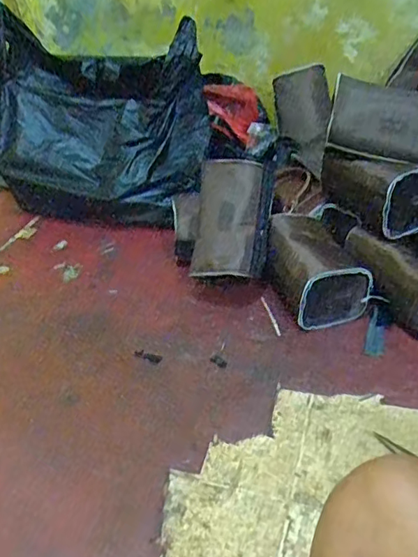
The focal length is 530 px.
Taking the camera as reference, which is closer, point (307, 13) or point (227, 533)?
point (227, 533)

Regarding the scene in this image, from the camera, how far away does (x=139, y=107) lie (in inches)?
53.35

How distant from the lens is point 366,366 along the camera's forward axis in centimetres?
94.7

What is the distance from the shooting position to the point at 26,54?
4.590 feet

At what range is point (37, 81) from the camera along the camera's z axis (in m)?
1.385

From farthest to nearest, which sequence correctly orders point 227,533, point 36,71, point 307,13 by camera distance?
point 307,13 → point 36,71 → point 227,533

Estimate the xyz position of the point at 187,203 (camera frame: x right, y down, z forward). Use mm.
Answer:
(-52, -181, 1265)

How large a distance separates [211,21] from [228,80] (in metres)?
0.231

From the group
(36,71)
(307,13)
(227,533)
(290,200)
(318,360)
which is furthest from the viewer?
(307,13)

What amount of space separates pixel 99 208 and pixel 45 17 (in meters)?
0.866

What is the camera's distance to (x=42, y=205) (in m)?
1.437

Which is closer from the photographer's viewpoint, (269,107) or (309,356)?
(309,356)

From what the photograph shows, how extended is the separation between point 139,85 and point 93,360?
732 millimetres

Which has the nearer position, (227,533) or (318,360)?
(227,533)

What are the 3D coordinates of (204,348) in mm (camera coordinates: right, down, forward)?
(-9, 128, 960)

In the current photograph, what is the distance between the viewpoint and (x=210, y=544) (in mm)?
659

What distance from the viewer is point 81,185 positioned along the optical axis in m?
1.383

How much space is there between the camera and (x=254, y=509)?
695mm

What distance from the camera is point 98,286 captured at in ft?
3.737

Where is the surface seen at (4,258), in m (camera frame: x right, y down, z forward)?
(-0.570, -0.054, 1.461)

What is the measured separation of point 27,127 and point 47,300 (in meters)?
0.512

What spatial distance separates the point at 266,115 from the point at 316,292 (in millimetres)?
951

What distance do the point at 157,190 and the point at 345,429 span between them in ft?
2.458
